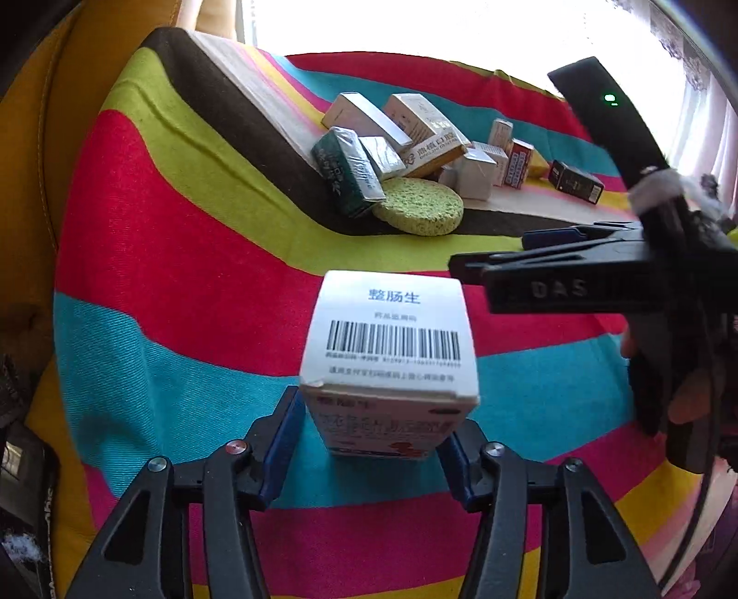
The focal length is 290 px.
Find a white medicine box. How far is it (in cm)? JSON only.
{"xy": [387, 332], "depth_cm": 6.9}
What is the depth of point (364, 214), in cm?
20.5
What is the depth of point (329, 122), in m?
0.236
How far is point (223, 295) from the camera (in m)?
0.120
